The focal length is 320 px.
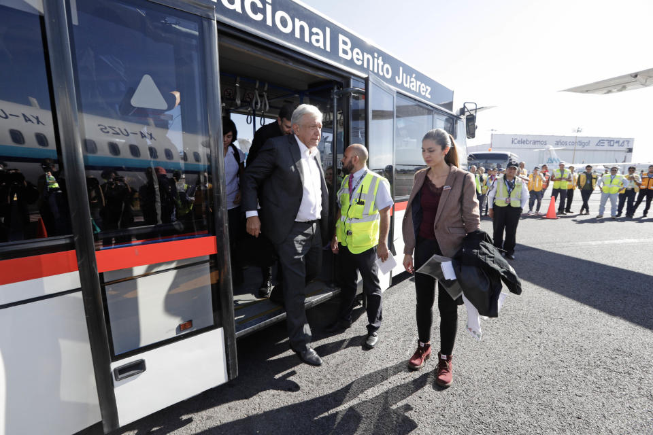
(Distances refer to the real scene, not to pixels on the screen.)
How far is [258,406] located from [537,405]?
6.35 ft

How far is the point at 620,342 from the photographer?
297 cm

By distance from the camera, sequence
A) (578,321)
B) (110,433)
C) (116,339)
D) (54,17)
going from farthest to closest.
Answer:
(578,321) → (110,433) → (116,339) → (54,17)

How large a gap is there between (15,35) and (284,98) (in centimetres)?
333

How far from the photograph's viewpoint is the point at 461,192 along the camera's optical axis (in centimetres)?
220

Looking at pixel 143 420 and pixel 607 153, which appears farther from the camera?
pixel 607 153

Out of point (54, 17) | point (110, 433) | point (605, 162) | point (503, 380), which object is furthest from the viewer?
point (605, 162)

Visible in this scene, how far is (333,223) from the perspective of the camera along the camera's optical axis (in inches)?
122

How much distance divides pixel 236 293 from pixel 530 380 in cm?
274

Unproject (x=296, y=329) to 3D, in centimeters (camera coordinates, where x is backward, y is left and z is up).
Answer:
(-251, 24, -90)

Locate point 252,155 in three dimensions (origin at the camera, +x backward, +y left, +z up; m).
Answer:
(-3.03, 0.71, 0.59)

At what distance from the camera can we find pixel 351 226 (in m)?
2.81

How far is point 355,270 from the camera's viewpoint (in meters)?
3.06

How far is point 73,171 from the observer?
1469 mm

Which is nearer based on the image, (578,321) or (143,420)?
(143,420)

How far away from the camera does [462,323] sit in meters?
3.43

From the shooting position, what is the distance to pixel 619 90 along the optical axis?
12031 mm

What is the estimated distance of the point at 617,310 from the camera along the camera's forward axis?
365 centimetres

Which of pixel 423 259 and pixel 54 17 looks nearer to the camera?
pixel 54 17

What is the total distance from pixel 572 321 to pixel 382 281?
205cm

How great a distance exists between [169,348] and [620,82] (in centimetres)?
1579

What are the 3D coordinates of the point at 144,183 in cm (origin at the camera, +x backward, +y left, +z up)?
(-172, 99, 18)

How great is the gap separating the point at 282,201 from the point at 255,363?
1.44 metres
